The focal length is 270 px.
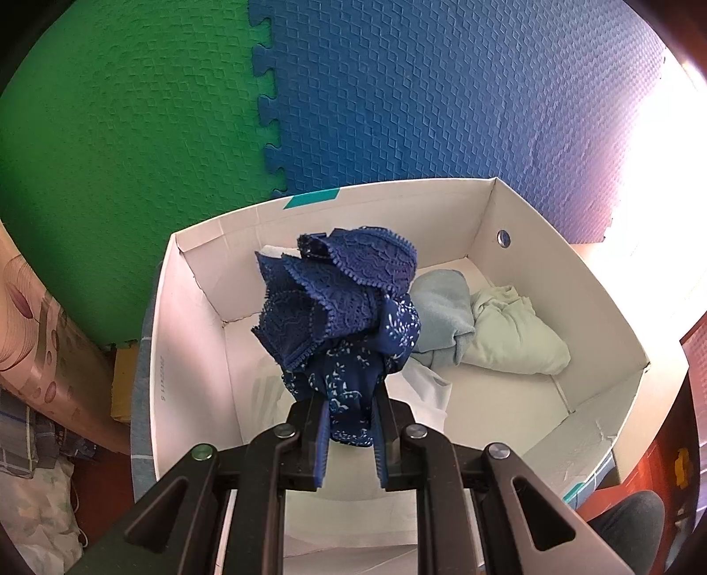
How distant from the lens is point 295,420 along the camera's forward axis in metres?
0.084

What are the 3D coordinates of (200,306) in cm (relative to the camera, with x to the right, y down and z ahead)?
(-11.9, 0.1, 19.6)

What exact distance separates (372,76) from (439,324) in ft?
1.053

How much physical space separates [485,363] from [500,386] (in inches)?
1.36

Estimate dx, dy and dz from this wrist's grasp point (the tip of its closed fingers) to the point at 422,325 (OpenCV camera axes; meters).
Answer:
(0.053, -0.020, 0.057)

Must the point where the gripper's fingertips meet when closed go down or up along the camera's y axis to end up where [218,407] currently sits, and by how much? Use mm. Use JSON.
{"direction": "down", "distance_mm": 38}

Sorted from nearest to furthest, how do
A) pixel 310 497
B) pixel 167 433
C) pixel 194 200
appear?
1. pixel 167 433
2. pixel 310 497
3. pixel 194 200

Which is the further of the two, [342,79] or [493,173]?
[493,173]

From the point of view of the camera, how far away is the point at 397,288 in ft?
0.334

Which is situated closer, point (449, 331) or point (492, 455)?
point (492, 455)

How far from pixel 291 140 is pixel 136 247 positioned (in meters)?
0.315

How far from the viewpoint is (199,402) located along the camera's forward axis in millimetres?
140

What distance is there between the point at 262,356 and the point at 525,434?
0.812 feet

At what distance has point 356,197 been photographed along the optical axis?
19.6 centimetres

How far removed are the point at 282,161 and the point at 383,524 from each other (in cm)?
42.6

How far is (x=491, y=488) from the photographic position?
5.2 cm

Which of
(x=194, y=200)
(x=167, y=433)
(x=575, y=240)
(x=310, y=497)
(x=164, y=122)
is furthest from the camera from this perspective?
(x=575, y=240)

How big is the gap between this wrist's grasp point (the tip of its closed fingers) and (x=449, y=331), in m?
0.085

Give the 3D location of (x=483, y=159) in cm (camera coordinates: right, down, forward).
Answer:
(23.7, -25.6, 38.3)

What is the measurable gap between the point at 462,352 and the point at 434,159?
1.110 ft

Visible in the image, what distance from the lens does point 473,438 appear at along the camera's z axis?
0.607 feet

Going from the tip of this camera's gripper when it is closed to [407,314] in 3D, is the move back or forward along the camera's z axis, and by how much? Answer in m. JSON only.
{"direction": "back", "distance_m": 0.026}

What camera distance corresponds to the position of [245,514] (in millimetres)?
43

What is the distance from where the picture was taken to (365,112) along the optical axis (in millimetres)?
303

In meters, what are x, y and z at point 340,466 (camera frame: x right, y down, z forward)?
(-0.006, 0.120, 0.176)

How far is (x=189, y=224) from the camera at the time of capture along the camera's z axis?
0.367 meters

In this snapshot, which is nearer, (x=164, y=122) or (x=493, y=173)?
(x=164, y=122)
